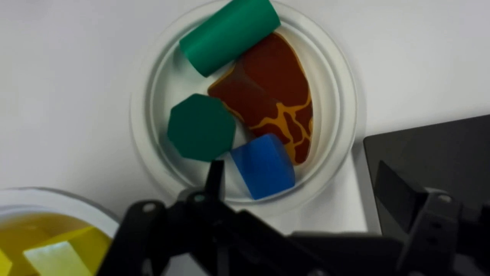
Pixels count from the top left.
How far back from the lens is the brown toy steak?
A. 0.041m
B. 0.187m
C. 0.088m

B. 0.187m

I'm curious how wide the upright green block near column 201, row 127 is.
A. 0.008m
B. 0.040m
C. 0.023m
D. 0.013m

B. 0.040m

Quick one: the white plate or the upright green block near column 201, row 127, which is farther out from the camera?
A. the white plate
B. the upright green block

A. the white plate

What's the actual width across the brown toy steak?
A. 0.068m
B. 0.105m

A. 0.068m

What's the camera depth reading for the blue block near column 264, row 166?
A. 0.368m
B. 0.114m
C. 0.169m
D. 0.249m

C. 0.169m

